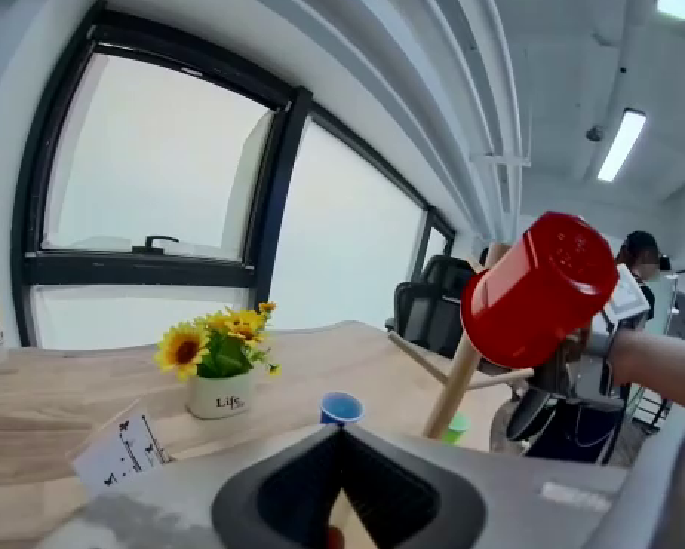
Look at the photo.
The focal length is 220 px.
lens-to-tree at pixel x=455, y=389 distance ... 161 millimeters
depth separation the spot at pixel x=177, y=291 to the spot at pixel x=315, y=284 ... 545 millimeters
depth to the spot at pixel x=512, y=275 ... 96 millimeters
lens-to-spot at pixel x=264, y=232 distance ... 926 millimeters
